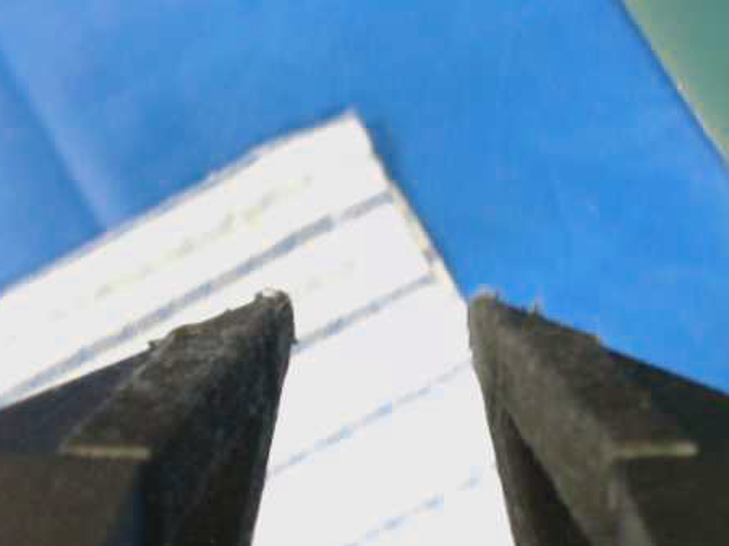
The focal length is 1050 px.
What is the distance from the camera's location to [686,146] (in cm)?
30.9

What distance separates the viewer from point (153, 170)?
1.002 ft

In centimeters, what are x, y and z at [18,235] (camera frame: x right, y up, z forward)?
(-9.9, 1.1, 30.1)

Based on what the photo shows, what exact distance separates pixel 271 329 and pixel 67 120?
0.625 feet

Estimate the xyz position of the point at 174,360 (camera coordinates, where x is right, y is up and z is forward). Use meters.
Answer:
(-0.021, -0.010, 0.117)

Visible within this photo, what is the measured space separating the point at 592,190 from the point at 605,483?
0.220 m

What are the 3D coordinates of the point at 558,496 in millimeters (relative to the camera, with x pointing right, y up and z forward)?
(22, -26, 121)

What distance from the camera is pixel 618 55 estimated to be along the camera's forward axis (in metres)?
0.316

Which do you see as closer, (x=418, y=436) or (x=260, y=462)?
(x=260, y=462)

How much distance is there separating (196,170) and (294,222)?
3.3 centimetres

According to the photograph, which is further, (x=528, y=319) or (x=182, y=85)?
(x=182, y=85)

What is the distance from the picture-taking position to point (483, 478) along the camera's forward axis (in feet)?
0.929

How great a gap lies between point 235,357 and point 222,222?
7.20 inches

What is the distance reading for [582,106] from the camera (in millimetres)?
312

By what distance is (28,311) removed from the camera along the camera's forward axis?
296mm

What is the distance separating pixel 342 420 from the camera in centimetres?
28.7

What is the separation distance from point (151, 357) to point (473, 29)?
22.3 centimetres

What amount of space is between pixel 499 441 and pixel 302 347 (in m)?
0.152

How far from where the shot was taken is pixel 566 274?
0.298 metres

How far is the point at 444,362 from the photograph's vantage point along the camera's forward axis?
11.46 inches

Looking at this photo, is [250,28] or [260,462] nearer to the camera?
[260,462]
